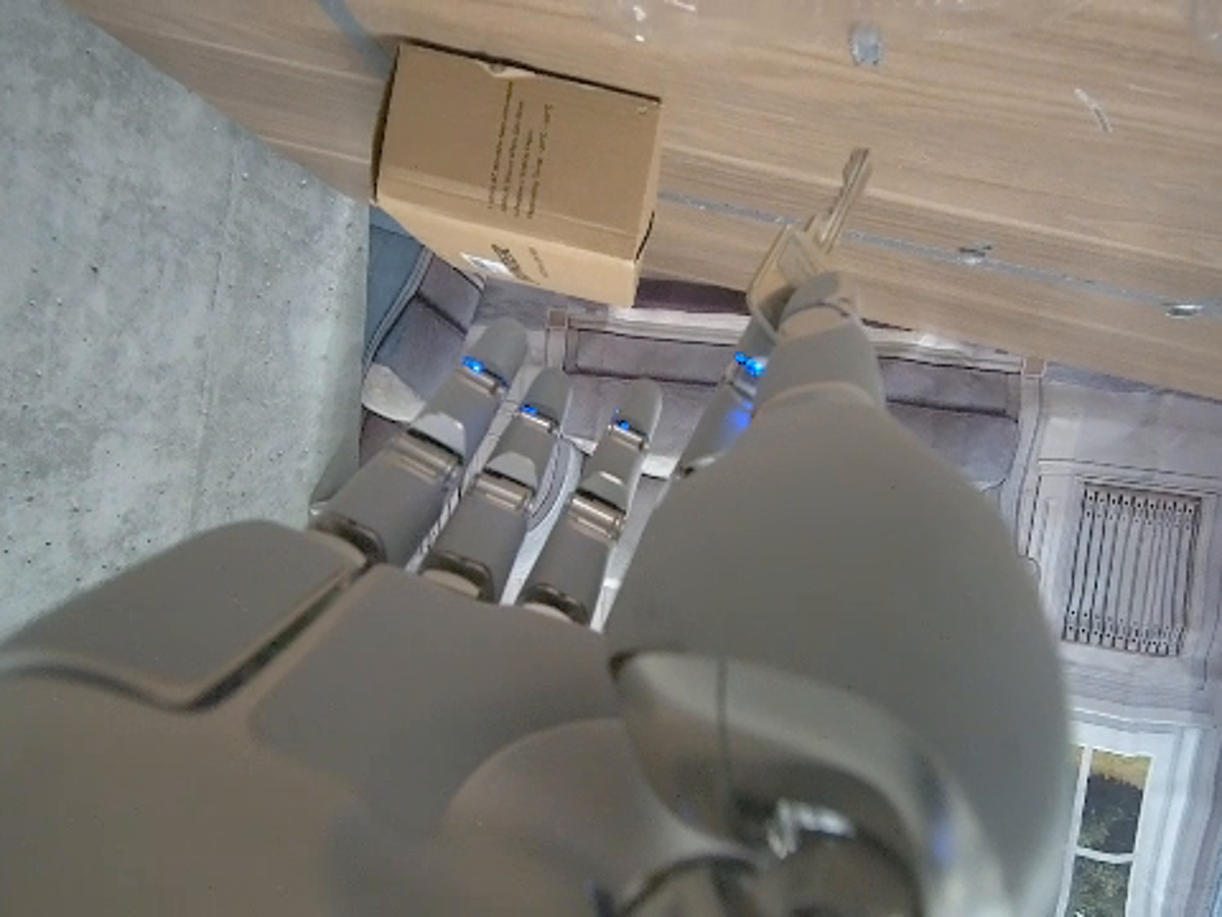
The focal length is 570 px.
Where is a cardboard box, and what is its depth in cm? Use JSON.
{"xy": [518, 149], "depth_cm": 30.7}
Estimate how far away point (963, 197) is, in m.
0.34
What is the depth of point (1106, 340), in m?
0.56
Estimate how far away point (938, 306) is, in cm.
58.0
